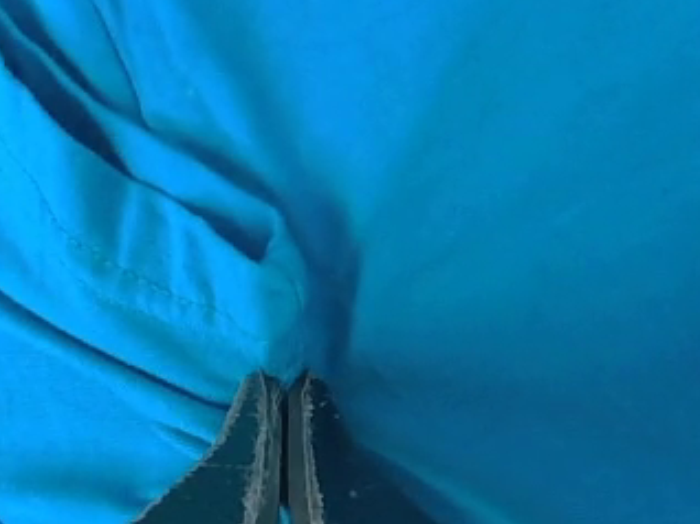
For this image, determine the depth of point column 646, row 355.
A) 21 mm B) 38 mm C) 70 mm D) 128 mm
D
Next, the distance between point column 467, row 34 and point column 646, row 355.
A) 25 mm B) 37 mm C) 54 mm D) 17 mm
C
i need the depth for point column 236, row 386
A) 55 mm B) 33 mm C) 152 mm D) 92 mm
C
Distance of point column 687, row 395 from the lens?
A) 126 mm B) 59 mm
A
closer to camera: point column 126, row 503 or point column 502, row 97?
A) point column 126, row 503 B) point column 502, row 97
B
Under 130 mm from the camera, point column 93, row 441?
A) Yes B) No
B
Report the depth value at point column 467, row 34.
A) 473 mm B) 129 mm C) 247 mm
B
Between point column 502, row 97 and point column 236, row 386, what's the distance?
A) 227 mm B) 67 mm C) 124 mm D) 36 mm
B
